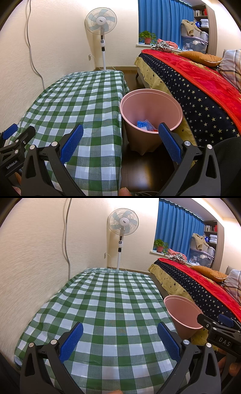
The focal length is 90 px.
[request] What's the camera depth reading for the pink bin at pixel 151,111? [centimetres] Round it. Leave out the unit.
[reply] 48
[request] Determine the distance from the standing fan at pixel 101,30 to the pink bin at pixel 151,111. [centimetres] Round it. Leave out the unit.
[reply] 126
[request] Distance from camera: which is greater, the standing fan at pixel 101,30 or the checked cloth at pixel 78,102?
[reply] standing fan
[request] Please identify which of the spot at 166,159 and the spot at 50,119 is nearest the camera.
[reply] spot at 50,119
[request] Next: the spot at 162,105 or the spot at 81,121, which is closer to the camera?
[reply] spot at 81,121
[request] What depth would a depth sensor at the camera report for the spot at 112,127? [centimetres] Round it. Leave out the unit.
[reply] 24
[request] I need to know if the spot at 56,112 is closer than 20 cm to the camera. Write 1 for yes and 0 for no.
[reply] 0
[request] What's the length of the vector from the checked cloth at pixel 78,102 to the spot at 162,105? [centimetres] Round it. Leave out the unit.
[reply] 38
